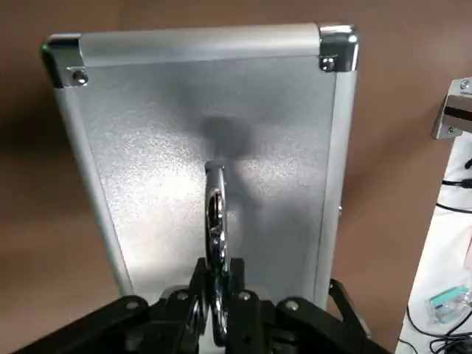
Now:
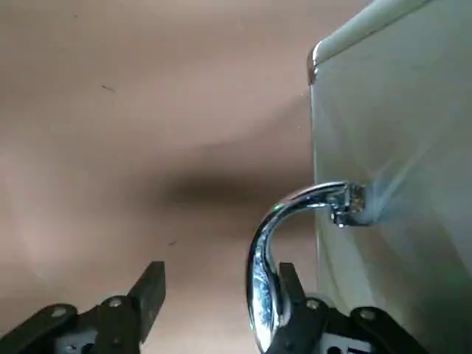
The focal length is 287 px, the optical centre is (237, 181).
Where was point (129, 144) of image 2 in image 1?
out of view
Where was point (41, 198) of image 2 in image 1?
out of view
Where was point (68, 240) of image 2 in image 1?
out of view
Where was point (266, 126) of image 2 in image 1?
[41, 100]
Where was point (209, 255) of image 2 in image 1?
[9, 239]
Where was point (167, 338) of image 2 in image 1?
out of view
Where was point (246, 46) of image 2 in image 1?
out of view
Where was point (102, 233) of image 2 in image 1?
out of view
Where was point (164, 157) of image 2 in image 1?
out of view
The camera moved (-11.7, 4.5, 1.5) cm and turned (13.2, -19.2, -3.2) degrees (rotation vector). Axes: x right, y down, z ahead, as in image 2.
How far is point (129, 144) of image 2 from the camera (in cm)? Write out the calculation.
In image 1: out of view, so can't triangulate
Depth ≈ 34.4 cm
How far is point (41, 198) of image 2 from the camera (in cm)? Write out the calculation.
In image 1: out of view, so can't triangulate
Depth ≈ 37.6 cm
